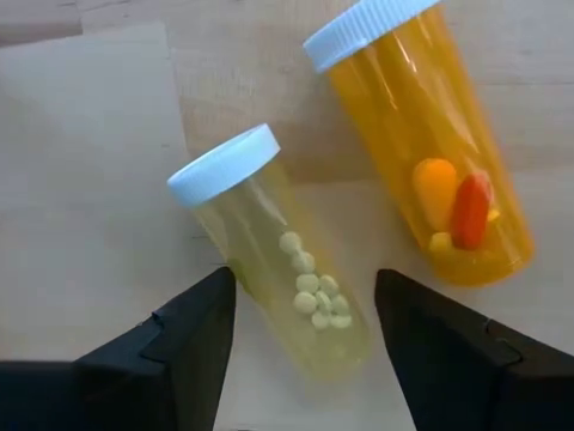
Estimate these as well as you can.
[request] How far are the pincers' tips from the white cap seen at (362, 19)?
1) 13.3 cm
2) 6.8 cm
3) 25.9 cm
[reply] 2) 6.8 cm
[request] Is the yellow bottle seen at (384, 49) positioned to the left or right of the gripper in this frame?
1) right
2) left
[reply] 1) right
